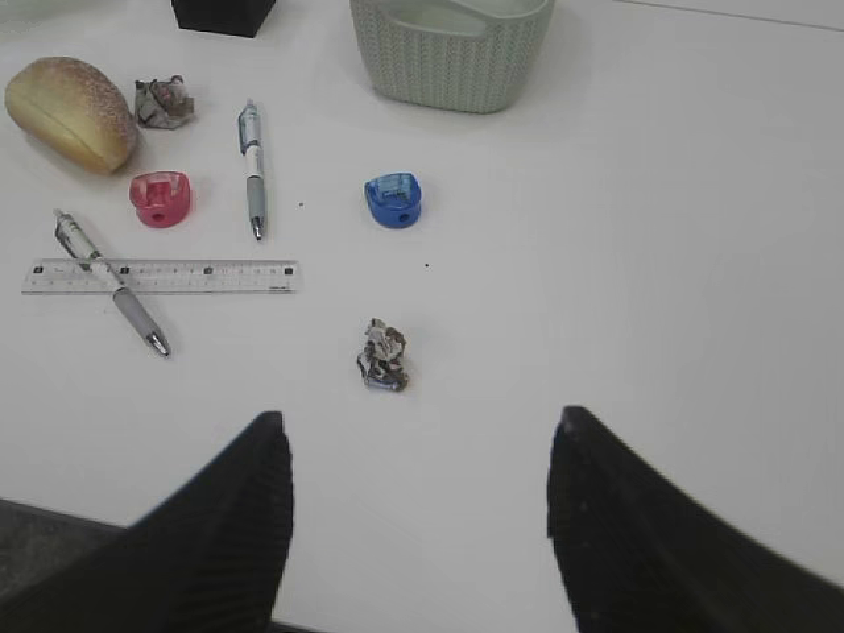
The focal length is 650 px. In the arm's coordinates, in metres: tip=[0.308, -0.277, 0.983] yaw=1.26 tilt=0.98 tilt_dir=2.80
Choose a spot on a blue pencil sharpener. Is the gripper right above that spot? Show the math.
Blue pencil sharpener: at (393, 197)
Spot straight below the gripper: (391, 591)
Offset right in the image: about 0.000 m
Offset up in the image: about 0.246 m
Image right, in the arm's axes = (cos(yaw), sin(yaw)) = (cos(1.26), sin(1.26)) = (0.306, 0.952)
Image up, in the arm's axes = (-sin(yaw), cos(yaw)) = (-0.952, 0.306)
Move = offset right * image right + offset up * image up = 0.000 * (0.306, 0.952) + 0.246 * (-0.952, 0.306) = (-0.234, 0.075) m
Goal = tip + move = (0.308, -0.277) + (-0.234, 0.075) = (0.074, -0.202) m
Distance to move = sqrt((-0.234)^2 + 0.075^2) = 0.246 m
Lined up (within 0.02 m)? 0.246 >= 0.02, so no
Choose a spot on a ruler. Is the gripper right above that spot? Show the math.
Ruler: at (48, 276)
Spot straight below the gripper: (391, 591)
Offset right in the image: about -0.217 m
Offset up in the image: about 0.188 m
Image right, in the arm's axes = (cos(yaw), sin(yaw)) = (cos(1.26), sin(1.26)) = (0.306, 0.952)
Image up, in the arm's axes = (-sin(yaw), cos(yaw)) = (-0.952, 0.306)
Move = offset right * image right + offset up * image up = -0.217 * (0.306, 0.952) + 0.188 * (-0.952, 0.306) = (-0.245, -0.149) m
Goal = tip + move = (0.308, -0.277) + (-0.245, -0.149) = (0.063, -0.426) m
Distance to move = sqrt((-0.245)^2 + (-0.149)^2) = 0.287 m
Lined up (within 0.02 m)? 0.287 >= 0.02, so no
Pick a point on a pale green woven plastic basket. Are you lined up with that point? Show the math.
Pale green woven plastic basket: at (462, 56)
Spot straight below the gripper: (391, 591)
Offset right in the image: about 0.048 m
Offset up in the image: about 0.353 m
Image right, in the arm's axes = (cos(yaw), sin(yaw)) = (cos(1.26), sin(1.26)) = (0.306, 0.952)
Image up, in the arm's axes = (-sin(yaw), cos(yaw)) = (-0.952, 0.306)
Move = offset right * image right + offset up * image up = 0.048 * (0.306, 0.952) + 0.353 * (-0.952, 0.306) = (-0.321, 0.154) m
Goal = tip + move = (0.308, -0.277) + (-0.321, 0.154) = (-0.013, -0.123) m
Distance to move = sqrt((-0.321)^2 + 0.154^2) = 0.356 m
Lined up (within 0.02 m)? 0.356 >= 0.02, so no
